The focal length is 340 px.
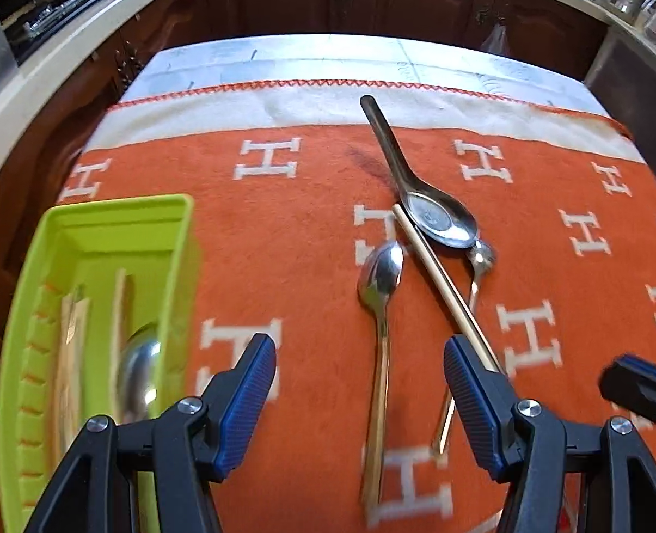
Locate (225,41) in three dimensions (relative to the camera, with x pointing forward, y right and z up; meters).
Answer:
(0.362, -0.144, 0.299)

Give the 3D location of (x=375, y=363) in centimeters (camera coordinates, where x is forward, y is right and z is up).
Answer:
(17.2, 2.5, -5.2)

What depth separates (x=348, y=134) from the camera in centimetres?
25.6

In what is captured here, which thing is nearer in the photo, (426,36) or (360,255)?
(360,255)

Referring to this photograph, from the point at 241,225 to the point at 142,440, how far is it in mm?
161

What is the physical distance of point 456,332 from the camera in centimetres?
18.1

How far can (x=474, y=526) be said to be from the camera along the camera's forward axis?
126 mm

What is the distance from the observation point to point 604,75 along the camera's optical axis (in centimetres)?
58.6

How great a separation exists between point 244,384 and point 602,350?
0.752ft

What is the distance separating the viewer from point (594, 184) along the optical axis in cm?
24.6

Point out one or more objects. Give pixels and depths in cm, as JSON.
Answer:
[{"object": "orange blanket", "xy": [303, 225], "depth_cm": 21.3}, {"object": "gold-handled spoon", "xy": [379, 301], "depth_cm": 18.1}, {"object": "soup spoon", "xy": [434, 214], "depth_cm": 21.1}, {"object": "green tray", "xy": [85, 236], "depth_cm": 18.3}]

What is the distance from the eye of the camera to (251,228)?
21.1cm

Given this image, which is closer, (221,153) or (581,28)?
(221,153)

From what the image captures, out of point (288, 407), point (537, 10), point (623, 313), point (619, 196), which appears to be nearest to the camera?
point (288, 407)

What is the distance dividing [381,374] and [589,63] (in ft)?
3.725

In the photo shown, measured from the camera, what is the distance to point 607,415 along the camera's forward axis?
5.82 inches

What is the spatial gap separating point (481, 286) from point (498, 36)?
840 mm

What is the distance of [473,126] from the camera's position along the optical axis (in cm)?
27.0
